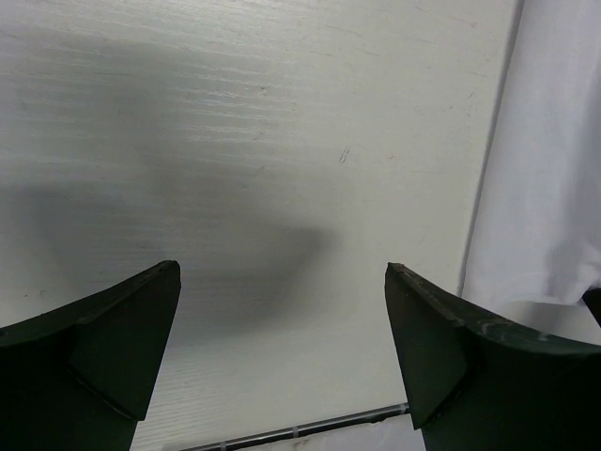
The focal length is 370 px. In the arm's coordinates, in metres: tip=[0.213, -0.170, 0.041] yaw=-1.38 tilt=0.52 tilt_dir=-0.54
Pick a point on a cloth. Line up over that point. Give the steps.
Cloth: at (535, 248)
Where the gripper would land: (259, 235)
Offset right in the picture ≈ 0.194 m
Offset up in the picture ≈ -0.047 m
Picture right, in the arm's axes = (cos(yaw), sin(yaw)) = (cos(-1.38), sin(-1.38)) = (0.190, -0.982)
Picture up, in the arm's axes = (-sin(yaw), cos(yaw)) = (0.982, 0.190)
Move = offset right · picture right + offset up · picture up = 0.194 · (0.190, -0.982) + (-0.047) · (0.982, 0.190) = (-0.009, -0.199) m
Target = tip + move = (0.213, -0.170) + (-0.009, -0.199) = (0.204, -0.369) m
Distance to move = √((-0.009)² + (-0.199)²) = 0.199 m
Already lined up (within 0.02 m)? 0.199 ≥ 0.02, so no
